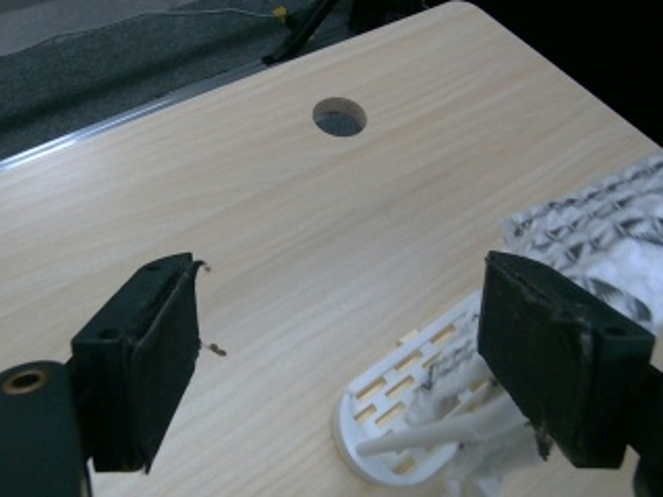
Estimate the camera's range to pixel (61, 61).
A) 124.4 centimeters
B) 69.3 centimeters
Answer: A
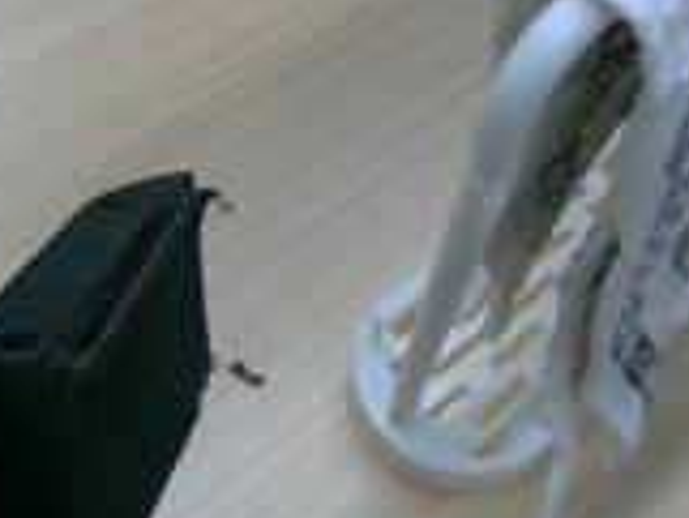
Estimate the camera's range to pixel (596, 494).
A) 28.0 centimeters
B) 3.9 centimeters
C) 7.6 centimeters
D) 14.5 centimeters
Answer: A
